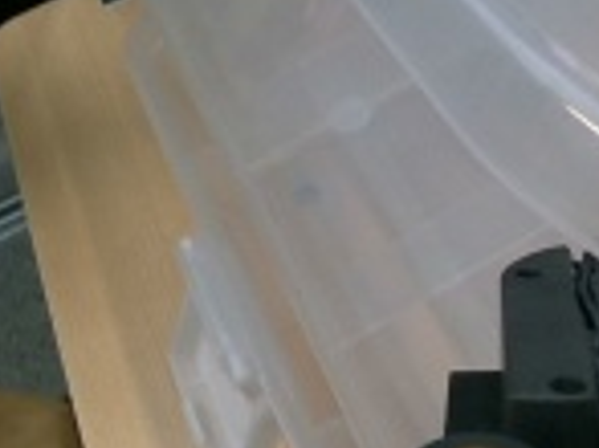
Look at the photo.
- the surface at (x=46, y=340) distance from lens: 121.8 cm
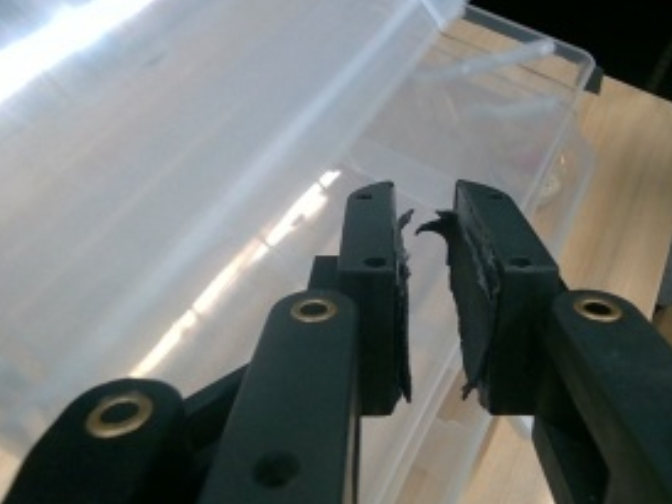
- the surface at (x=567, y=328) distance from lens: 7.0 cm
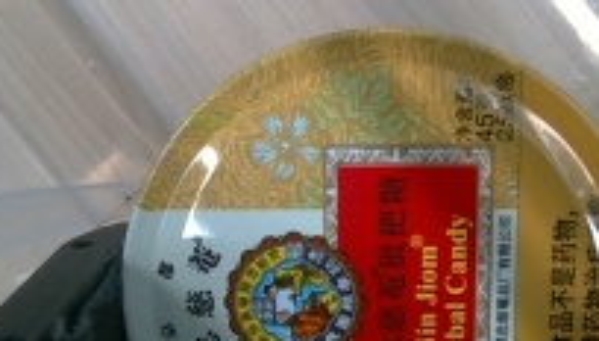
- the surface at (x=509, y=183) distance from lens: 7.6 cm
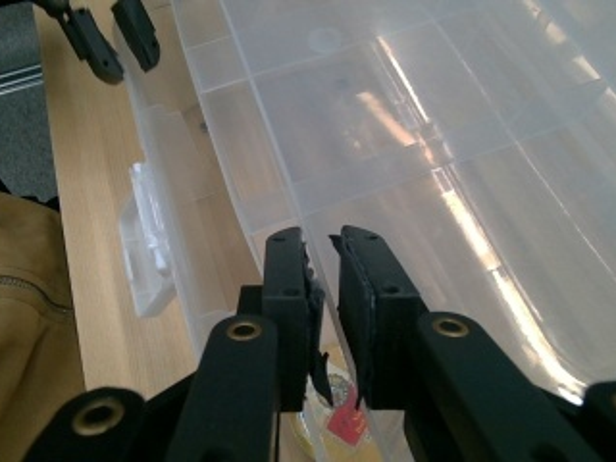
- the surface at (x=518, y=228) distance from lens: 23.3 cm
